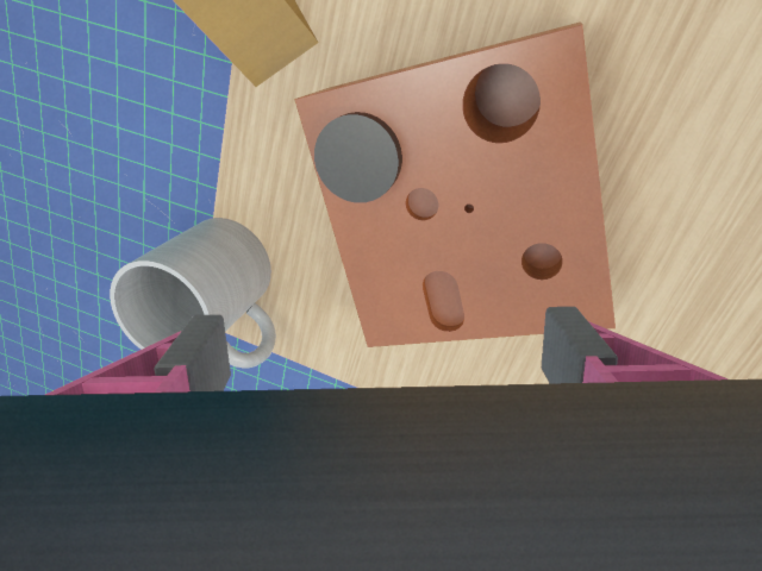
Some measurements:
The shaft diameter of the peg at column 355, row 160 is 4.7 cm.
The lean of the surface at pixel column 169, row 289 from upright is 0 degrees.
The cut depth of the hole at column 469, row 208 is 0.9 cm.
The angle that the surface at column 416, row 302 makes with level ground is 0 degrees.
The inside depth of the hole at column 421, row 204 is 0.6 cm.
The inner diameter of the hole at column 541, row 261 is 2.1 cm.
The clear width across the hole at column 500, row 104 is 3.7 cm.
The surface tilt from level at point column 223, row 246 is 89 degrees.
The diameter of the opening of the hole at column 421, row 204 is 1.8 cm.
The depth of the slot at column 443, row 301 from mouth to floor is 0.7 cm.
